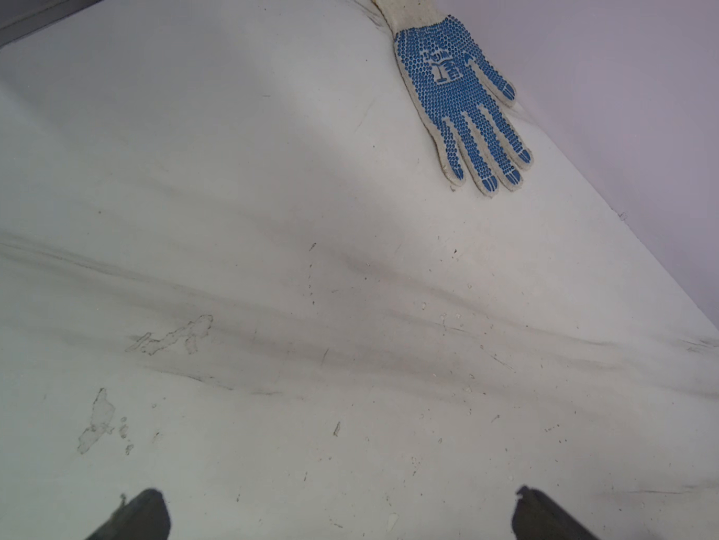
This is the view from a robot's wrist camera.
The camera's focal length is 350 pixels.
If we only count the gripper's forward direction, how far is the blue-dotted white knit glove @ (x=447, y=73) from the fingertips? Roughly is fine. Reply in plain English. The approach depth from the fingertips to the blue-dotted white knit glove @ (x=447, y=73) is about 14 inches.
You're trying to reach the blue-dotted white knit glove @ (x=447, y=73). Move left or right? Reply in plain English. To bring the tool in line with the blue-dotted white knit glove @ (x=447, y=73), nudge it right.
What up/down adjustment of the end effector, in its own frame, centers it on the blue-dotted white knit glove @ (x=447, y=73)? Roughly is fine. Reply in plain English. The up/down offset of the blue-dotted white knit glove @ (x=447, y=73) from the tool axis, in the gripper's own frame, is 5 inches up.
